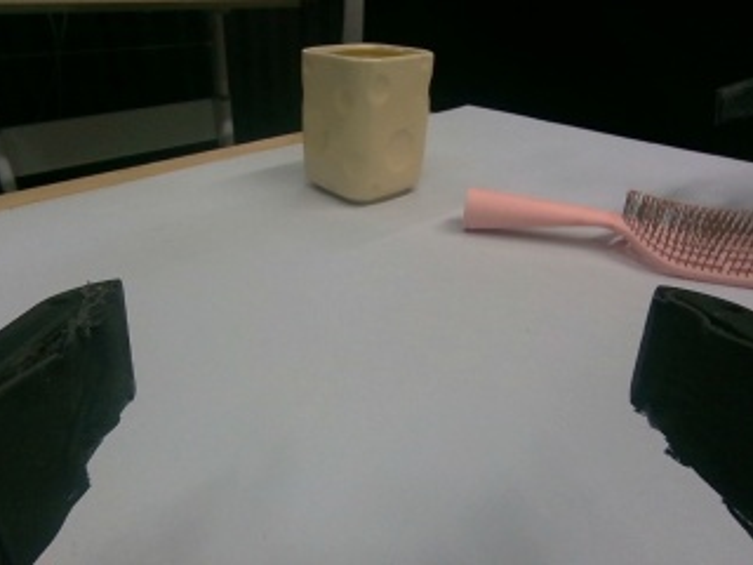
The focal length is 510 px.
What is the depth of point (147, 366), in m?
0.24
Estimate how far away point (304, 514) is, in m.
0.17
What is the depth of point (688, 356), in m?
0.08
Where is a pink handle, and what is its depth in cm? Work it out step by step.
Position in the image: (497, 210)
Edges: (464, 209), (603, 211)
Size in the image = √((603 − 464)² + (211 − 209)²) = 139 px
Actual size ≈ 9.3 cm
Distance = focal length × actual size ÷ size in the image = 510 × 9.3 ÷ 139 = 34.1 cm
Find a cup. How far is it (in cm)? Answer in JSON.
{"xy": [365, 78], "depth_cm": 35.7}
